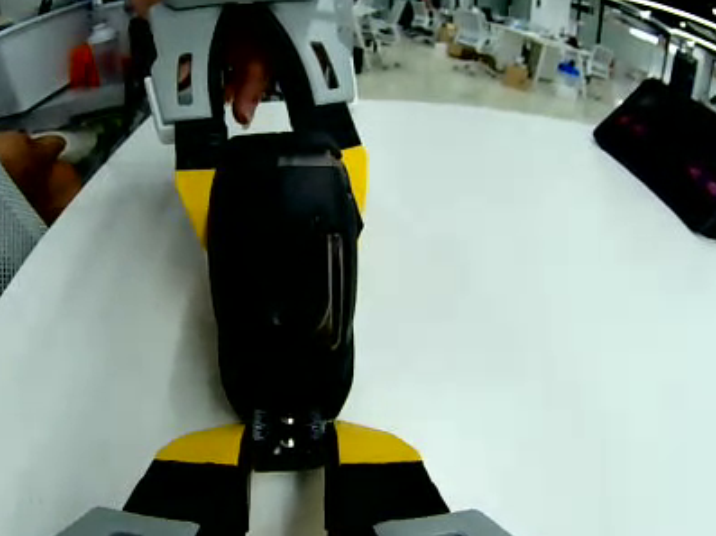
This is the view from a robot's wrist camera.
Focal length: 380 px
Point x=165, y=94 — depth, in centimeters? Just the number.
13.9
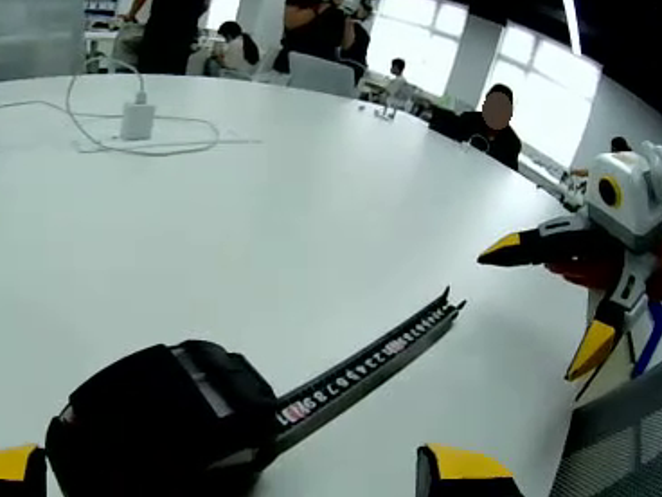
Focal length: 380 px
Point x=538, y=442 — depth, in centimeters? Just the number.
24.6
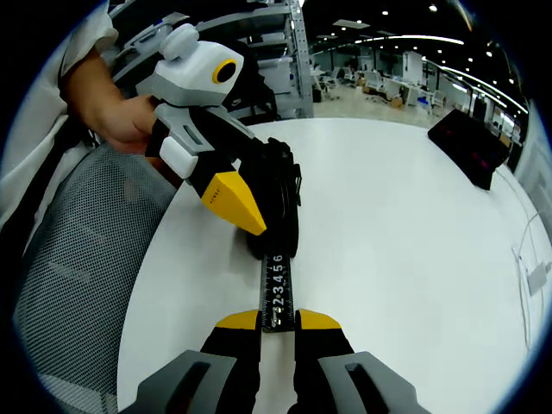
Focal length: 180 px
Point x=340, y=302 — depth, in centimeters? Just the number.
12.9
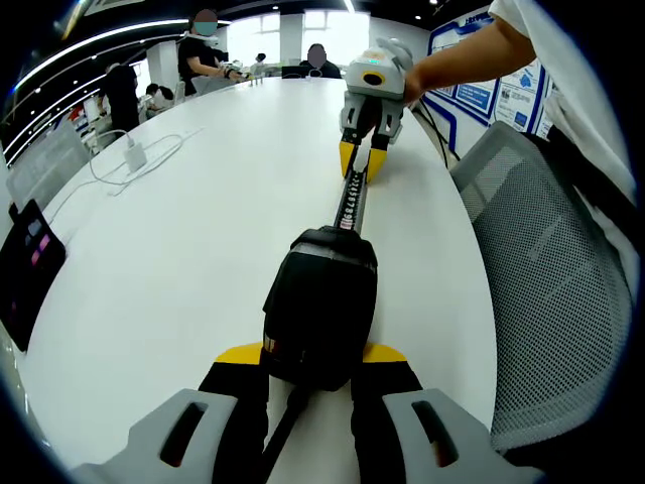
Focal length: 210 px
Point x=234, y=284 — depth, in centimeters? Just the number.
16.9
